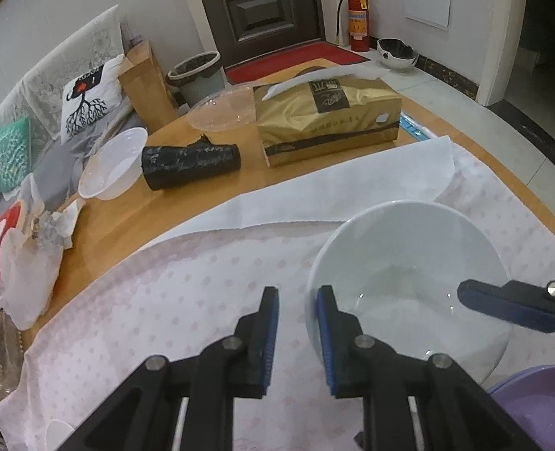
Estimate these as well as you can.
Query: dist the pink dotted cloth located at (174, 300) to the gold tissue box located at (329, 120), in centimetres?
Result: 22.9 cm.
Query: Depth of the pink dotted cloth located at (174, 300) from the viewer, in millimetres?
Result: 221 mm.
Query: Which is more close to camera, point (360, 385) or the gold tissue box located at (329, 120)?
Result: Point (360, 385).
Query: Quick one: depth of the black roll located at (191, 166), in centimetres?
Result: 27.6 cm.
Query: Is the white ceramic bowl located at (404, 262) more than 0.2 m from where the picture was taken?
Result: No.
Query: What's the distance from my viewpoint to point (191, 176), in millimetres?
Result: 284 mm.
